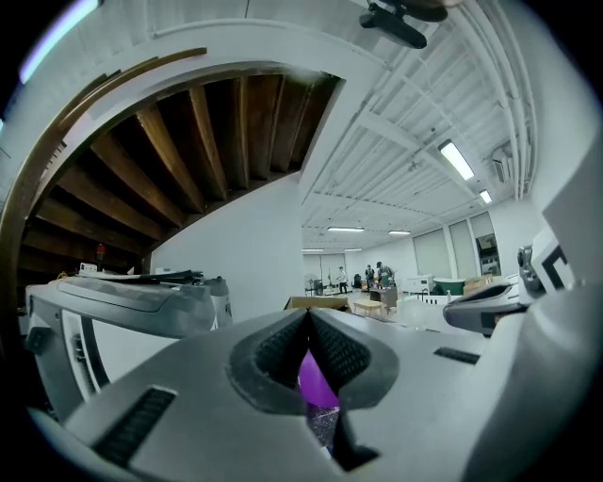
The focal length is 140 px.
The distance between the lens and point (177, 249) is 118.8 cm.
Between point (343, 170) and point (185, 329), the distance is 236.9 cm.
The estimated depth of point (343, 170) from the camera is 203.5 cm.
